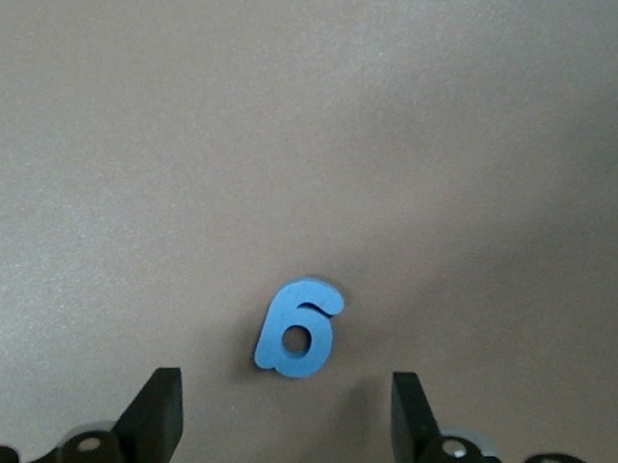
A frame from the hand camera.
Operator: you're the gripper. is the blue g-shaped letter at pixel <306, 301> less than 0.082 metres from your fingertips?
Robot: yes
